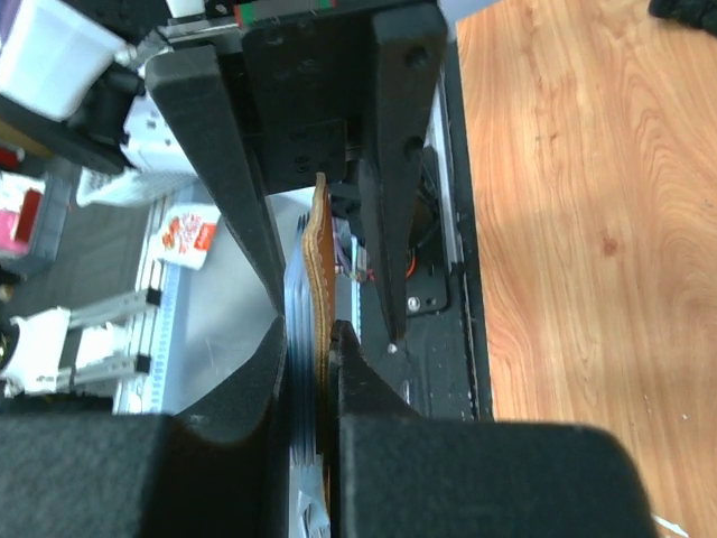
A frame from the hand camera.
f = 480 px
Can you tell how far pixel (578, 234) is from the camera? approximately 0.440m
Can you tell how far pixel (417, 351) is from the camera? approximately 0.487m
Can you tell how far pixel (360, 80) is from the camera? approximately 0.153m
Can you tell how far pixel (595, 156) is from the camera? approximately 0.455m
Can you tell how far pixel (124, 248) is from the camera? approximately 2.653m
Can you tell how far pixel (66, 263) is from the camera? approximately 3.037m
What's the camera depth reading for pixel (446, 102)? approximately 0.581m
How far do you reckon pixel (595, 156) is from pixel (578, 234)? approximately 0.079m
